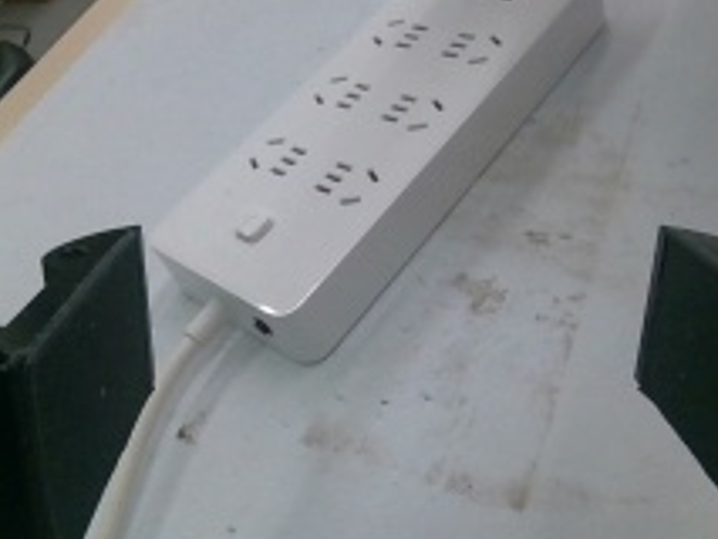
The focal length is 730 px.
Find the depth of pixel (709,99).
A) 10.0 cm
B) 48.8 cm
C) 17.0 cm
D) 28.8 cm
D
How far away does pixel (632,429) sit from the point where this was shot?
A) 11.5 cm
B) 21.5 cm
B
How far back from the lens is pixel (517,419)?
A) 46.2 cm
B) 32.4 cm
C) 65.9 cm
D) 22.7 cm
D
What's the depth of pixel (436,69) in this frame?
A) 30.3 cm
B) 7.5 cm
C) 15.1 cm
A
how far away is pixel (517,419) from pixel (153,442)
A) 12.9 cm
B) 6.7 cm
A
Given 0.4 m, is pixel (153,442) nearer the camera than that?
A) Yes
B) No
A
